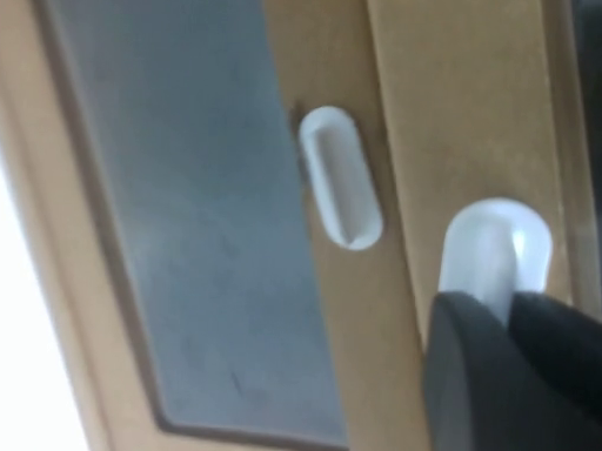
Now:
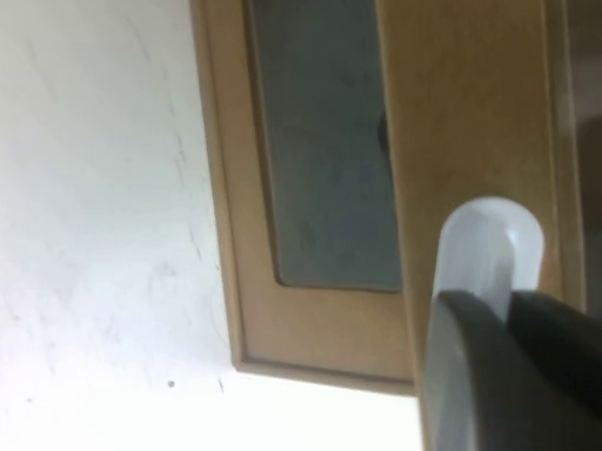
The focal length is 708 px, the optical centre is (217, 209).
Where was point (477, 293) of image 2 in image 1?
moved
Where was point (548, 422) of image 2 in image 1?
on the gripper
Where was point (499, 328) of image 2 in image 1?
on the gripper
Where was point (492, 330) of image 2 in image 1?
on the gripper
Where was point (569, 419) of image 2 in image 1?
on the gripper
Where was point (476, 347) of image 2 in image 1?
on the gripper
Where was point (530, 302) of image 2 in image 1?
on the gripper
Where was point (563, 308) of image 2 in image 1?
on the gripper
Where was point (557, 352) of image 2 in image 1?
on the gripper
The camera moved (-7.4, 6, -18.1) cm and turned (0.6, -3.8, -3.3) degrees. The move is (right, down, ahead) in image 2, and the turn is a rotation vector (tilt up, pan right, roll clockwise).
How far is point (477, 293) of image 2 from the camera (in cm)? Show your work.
Match in image 1: it moved, so can't triangulate
Depth ≈ 11.7 cm
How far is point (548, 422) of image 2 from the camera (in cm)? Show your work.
Match in image 1: it moves with the camera, so can't triangulate
Depth ≈ 7.2 cm
